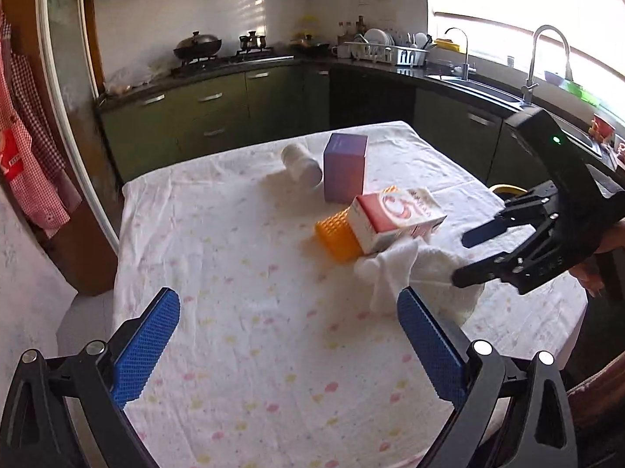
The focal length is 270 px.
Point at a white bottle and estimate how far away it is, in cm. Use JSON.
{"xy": [303, 169], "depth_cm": 37.9}
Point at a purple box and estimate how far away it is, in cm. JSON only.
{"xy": [344, 153], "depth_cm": 32.6}
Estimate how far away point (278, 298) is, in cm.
25.7
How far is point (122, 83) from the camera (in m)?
1.260
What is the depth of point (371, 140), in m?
0.526
